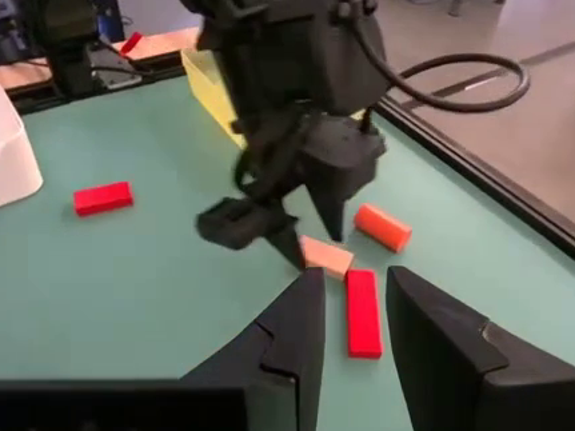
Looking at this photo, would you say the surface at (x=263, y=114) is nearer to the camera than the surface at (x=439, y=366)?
No.
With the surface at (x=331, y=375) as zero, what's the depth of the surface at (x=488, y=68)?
232.9 cm.
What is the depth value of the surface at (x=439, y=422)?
7.3 cm.
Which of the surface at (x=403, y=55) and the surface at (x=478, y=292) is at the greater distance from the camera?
The surface at (x=403, y=55).
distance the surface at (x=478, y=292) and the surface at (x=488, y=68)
273.0 cm.
